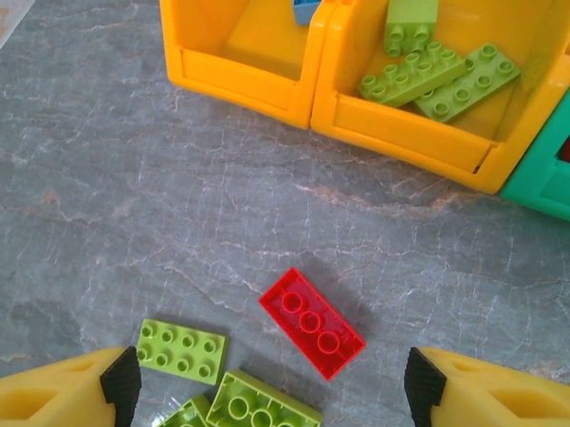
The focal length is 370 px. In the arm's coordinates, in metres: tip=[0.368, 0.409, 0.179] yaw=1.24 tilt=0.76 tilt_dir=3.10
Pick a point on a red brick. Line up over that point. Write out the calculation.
Red brick: at (311, 324)
Where the gripper would land: (330, 342)
Offset right in the picture ≈ -0.011 m
Offset up in the picture ≈ 0.011 m
Picture right, in the arm's axes = (cos(yaw), sin(yaw)) = (cos(1.24), sin(1.24)) = (0.325, 0.946)
Picture up, in the arm's axes = (-sin(yaw), cos(yaw)) = (-0.946, 0.325)
Move = offset right × picture right + offset up × picture up = -0.011 × (0.325, 0.946) + 0.011 × (-0.946, 0.325) = (-0.014, -0.007) m
New position = tip + move = (0.368, 0.409) + (-0.014, -0.007) = (0.354, 0.402) m
Distance to move = √((-0.014)² + (-0.007)²) = 0.016 m
Lined up before the move (within 0.02 m)? 0.016 < 0.02, so yes
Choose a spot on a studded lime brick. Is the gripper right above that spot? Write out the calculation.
Studded lime brick: at (182, 350)
Where the gripper would land: (330, 342)
Offset right in the picture ≈ -0.101 m
Offset up in the picture ≈ -0.006 m
Picture right, in the arm's axes = (cos(yaw), sin(yaw)) = (cos(1.24), sin(1.24)) = (0.325, 0.946)
Picture up, in the arm's axes = (-sin(yaw), cos(yaw)) = (-0.946, 0.325)
Move = offset right × picture right + offset up × picture up = -0.101 × (0.325, 0.946) + (-0.006) × (-0.946, 0.325) = (-0.027, -0.097) m
New position = tip + move = (0.368, 0.409) + (-0.027, -0.097) = (0.341, 0.312) m
Distance to move = √((-0.027)² + (-0.097)²) = 0.101 m
Lined up (within 0.02 m)? 0.101 ≥ 0.02, so no
